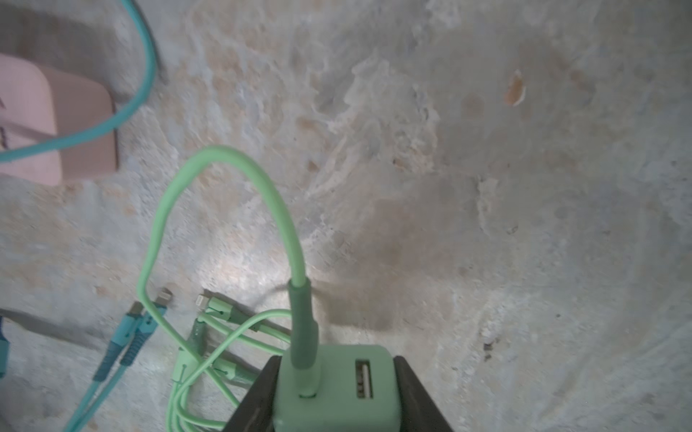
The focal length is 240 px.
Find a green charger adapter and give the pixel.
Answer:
(337, 388)

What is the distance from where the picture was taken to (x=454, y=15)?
9.5 centimetres

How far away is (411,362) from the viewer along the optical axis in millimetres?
140

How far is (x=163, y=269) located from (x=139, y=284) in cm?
1.7

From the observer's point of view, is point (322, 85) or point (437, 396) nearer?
point (322, 85)

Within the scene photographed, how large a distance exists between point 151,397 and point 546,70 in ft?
0.944

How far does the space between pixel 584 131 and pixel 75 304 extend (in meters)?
0.292

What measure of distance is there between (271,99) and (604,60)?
0.439 feet

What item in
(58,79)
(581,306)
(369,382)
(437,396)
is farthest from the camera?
(437,396)

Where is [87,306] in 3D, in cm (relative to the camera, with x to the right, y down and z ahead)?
(-16.2, 4.7, 15.8)

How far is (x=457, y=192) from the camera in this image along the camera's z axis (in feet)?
0.369

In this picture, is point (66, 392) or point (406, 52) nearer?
point (406, 52)

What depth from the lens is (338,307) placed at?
13.6 cm

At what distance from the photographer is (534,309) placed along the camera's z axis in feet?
0.403

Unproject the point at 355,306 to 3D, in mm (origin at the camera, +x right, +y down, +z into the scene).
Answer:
(11, 40, 135)

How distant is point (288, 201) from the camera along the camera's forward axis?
123 mm

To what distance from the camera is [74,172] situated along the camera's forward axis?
0.361 ft

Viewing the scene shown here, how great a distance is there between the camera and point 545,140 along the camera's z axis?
103 mm
